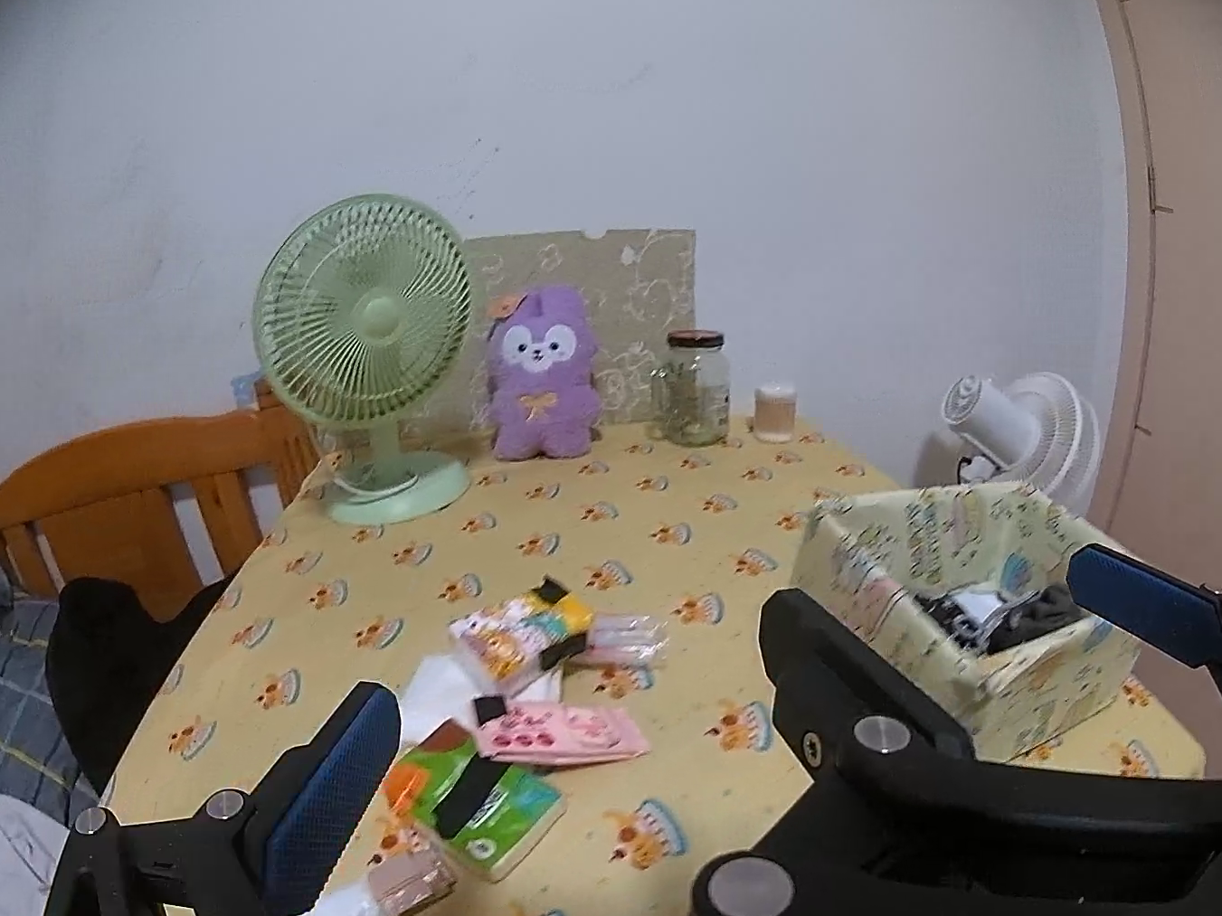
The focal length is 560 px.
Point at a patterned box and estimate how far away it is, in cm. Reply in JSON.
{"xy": [858, 575], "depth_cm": 25.7}
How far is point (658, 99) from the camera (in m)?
0.588
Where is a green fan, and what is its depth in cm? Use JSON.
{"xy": [361, 306], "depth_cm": 40.4}
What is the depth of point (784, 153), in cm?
64.7
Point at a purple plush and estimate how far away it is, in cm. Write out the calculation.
Location: (542, 346)
Endpoints: (490, 374), (591, 371)
Span in pixels = √((591 − 490)² + (374 − 371)²) = 101 px
True span ≈ 12.6 cm
Depth = focal length × true span ÷ span in pixels = 560 × 12.6 ÷ 101 = 69.9 cm
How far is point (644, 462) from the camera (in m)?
0.652
